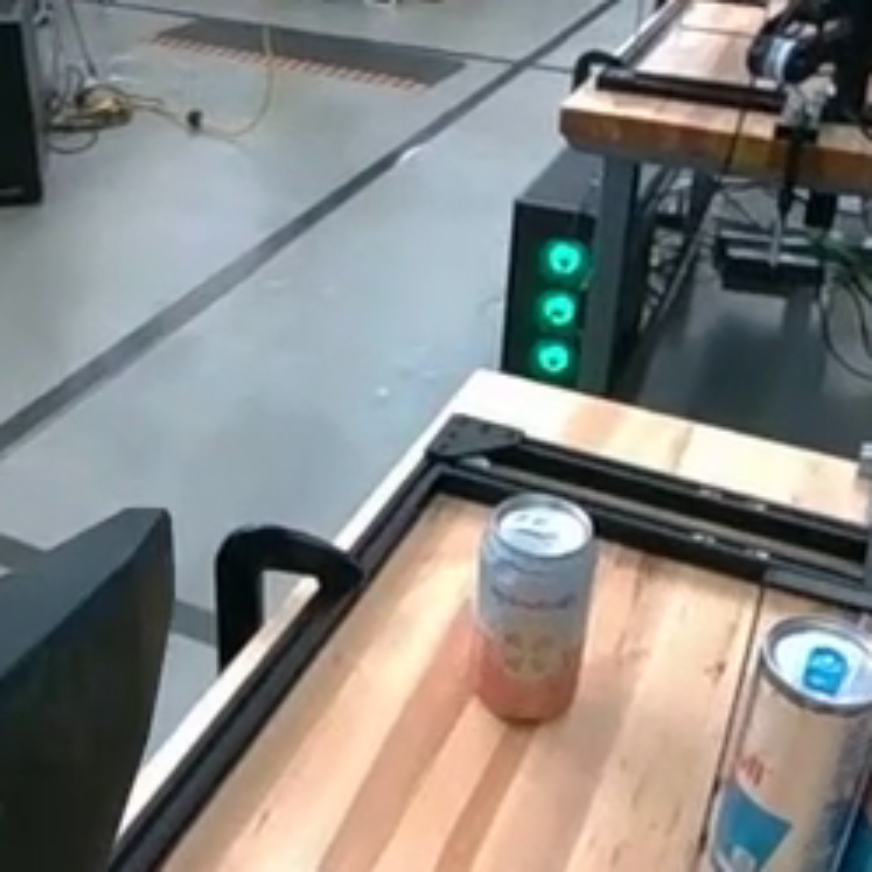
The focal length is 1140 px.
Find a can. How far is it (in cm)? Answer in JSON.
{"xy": [814, 698], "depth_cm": 44.6}
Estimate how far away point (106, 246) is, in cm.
336.9
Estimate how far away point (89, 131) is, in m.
4.287
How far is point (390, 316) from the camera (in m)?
3.039
